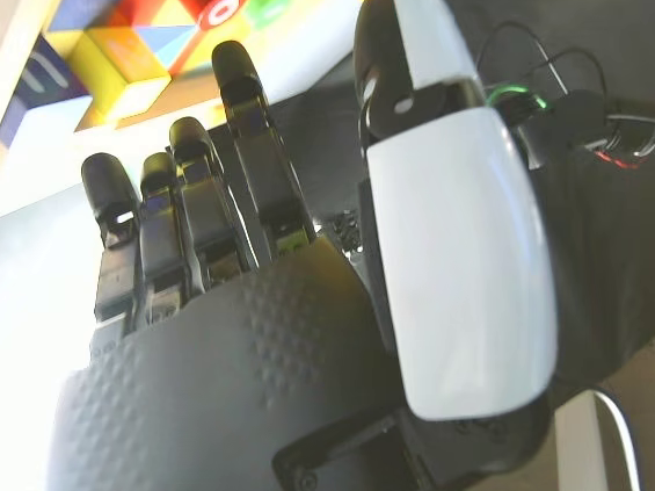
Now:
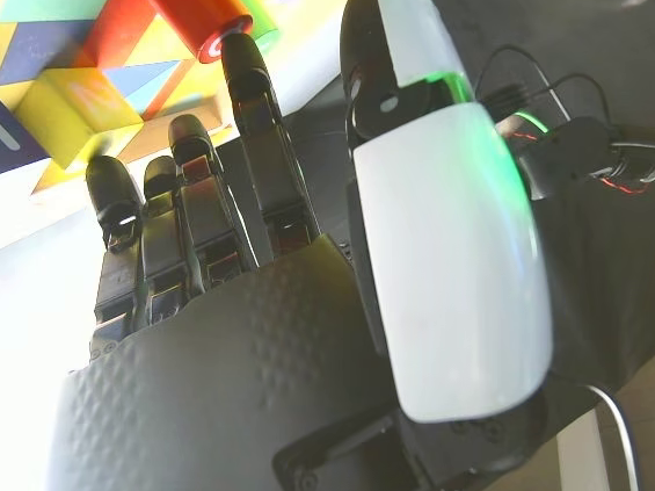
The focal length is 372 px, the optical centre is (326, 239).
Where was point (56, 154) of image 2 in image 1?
[96, 98]
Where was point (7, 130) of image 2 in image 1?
[58, 71]
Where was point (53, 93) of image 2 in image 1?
[95, 48]
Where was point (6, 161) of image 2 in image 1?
[57, 95]
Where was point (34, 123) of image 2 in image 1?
[78, 68]
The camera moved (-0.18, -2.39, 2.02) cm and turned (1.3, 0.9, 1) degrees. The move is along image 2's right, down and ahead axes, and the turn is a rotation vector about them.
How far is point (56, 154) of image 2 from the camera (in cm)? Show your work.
Same point in image 1: (96, 98)
Lens distortion: too large to triangulate
Estimated depth ≈ 12.9 cm
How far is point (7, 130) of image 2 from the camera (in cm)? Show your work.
Same point in image 1: (58, 71)
Lens distortion: too large to triangulate
Estimated depth ≈ 11.4 cm
